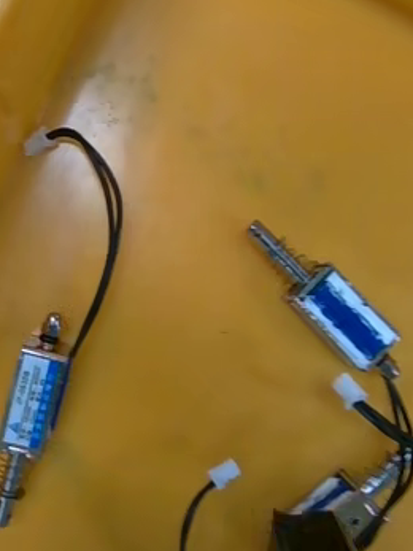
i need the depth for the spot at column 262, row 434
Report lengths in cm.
It's roughly 20 centimetres from the lens.
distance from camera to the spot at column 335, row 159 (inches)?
It's roughly 8 inches from the lens.
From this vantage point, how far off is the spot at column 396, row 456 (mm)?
I'd say 200 millimetres.
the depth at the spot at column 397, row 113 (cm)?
Around 20 centimetres.
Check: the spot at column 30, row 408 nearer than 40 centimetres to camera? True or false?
true
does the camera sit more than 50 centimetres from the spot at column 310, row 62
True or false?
false
